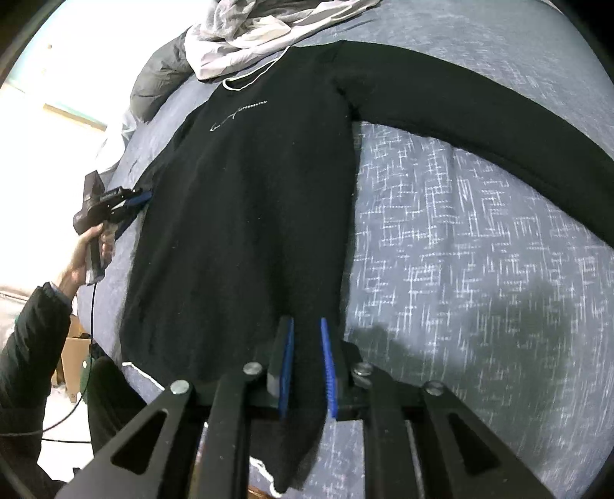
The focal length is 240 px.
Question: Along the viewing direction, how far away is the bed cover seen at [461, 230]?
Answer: About 13.6 centimetres

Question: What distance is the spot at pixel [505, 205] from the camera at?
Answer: About 12.0 centimetres

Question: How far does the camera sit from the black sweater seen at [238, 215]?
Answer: About 24.2 centimetres

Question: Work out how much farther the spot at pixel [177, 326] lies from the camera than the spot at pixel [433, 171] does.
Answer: About 9.8 centimetres

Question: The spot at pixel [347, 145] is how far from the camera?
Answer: About 19.8 centimetres

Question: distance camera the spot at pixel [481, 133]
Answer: About 13.0 centimetres

